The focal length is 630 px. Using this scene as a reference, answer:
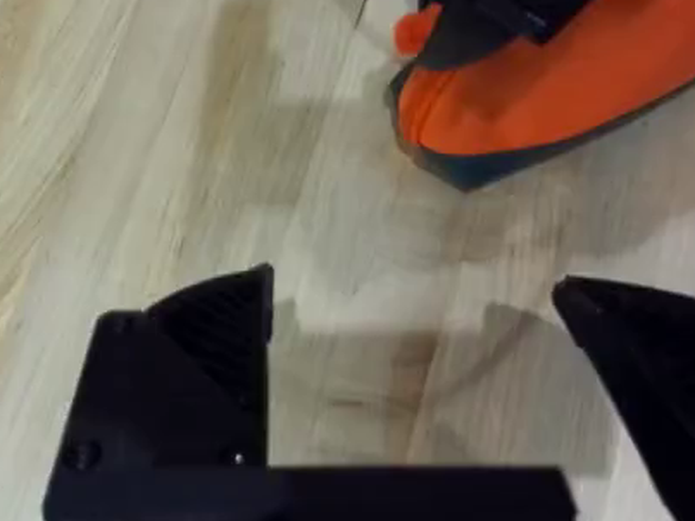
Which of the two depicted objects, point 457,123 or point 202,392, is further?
point 457,123

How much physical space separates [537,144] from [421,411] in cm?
14.0

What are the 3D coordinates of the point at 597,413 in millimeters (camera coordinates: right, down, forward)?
(117, 72, 315)

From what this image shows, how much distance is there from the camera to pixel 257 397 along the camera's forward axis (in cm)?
13.3

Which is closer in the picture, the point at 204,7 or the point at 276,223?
the point at 276,223

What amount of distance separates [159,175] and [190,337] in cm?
22.3

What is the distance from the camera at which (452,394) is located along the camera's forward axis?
319 millimetres

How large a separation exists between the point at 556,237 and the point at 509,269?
29 mm

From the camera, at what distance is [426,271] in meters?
0.33

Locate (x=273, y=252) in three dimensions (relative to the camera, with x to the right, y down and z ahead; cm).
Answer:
(-4.0, -0.4, 33.8)

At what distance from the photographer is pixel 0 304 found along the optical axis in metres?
0.34

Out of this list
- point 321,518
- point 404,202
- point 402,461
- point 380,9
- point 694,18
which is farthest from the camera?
point 380,9

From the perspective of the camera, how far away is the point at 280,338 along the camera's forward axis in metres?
0.33

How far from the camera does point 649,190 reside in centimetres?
33.7

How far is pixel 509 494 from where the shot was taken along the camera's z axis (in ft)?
0.33

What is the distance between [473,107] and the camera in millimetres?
290

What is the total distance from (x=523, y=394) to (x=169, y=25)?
0.948ft
